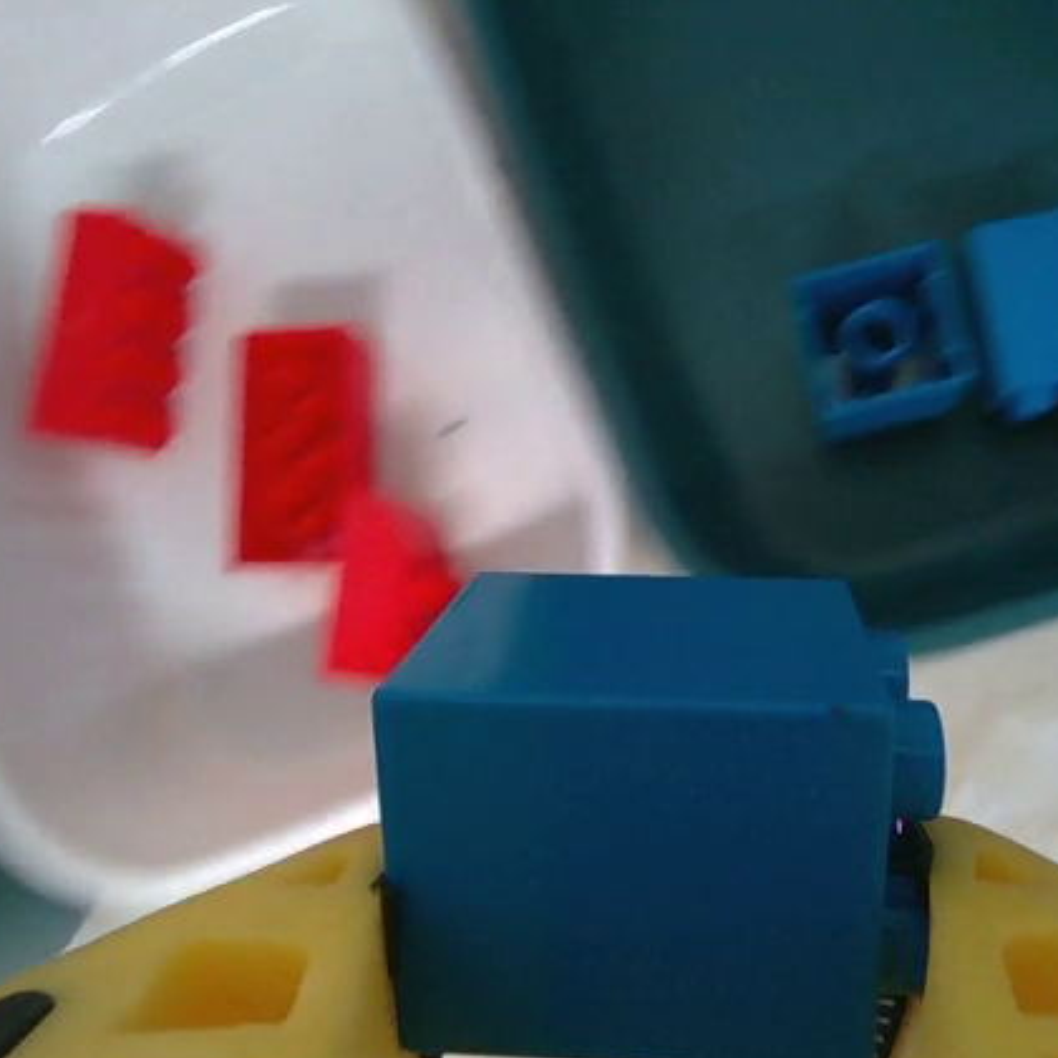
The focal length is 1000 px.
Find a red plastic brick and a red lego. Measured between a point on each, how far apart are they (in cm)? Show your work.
Red plastic brick: at (306, 376), depth: about 25.9 cm
Red lego: at (109, 364), depth: about 26.4 cm
Offset across the image: about 5.5 cm
Depth offset = 26.4 - 25.9 = 0.5 cm
Total distance = sqrt(offset across the image^2 + depth offset^2) = sqrt(5.5^2 + 0.5^2) = 5.5 cm
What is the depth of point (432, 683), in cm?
7.0
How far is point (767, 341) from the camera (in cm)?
26.1
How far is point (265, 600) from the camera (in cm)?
27.8
